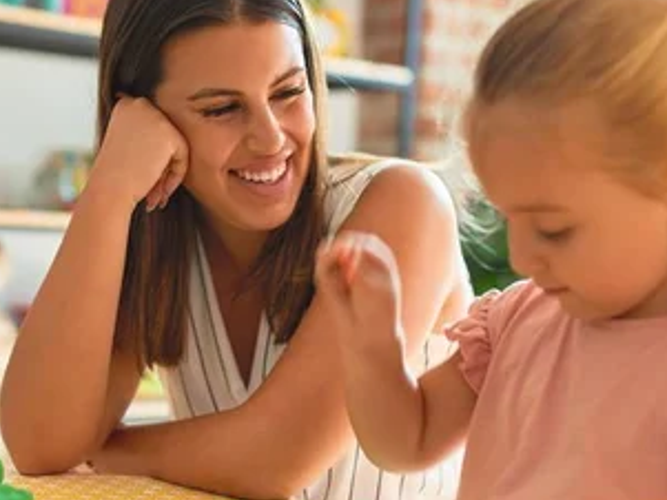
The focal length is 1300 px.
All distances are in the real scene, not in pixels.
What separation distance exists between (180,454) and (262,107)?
0.34m

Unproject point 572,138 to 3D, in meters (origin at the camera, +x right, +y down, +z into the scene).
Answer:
(0.15, -0.07, 0.83)

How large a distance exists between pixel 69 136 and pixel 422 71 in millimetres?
980

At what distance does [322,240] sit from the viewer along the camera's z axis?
4.23 ft

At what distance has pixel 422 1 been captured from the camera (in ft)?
11.5

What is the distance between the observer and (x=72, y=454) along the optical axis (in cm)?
113

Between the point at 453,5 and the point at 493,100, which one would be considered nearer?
the point at 493,100

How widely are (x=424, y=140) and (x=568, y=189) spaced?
2.75 meters

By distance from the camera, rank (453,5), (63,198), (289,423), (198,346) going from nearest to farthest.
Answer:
(289,423)
(198,346)
(63,198)
(453,5)

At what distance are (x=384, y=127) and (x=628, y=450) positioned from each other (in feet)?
9.26

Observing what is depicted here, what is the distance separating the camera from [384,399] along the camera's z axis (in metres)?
0.97

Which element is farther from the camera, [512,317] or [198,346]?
[198,346]

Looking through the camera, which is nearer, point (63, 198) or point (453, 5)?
point (63, 198)

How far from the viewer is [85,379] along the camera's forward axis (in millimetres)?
1140

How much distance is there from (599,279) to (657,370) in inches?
2.7

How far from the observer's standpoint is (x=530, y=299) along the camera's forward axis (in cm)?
101

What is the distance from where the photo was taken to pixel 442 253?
1.23m

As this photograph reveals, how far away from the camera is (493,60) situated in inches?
34.7

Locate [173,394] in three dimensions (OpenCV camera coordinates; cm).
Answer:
(-17, 16, 137)

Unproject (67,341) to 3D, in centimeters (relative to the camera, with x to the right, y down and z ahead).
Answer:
(-24, 8, 114)

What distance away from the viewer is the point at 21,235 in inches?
122

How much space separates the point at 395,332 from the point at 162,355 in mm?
429

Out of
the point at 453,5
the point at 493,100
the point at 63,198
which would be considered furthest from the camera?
the point at 453,5
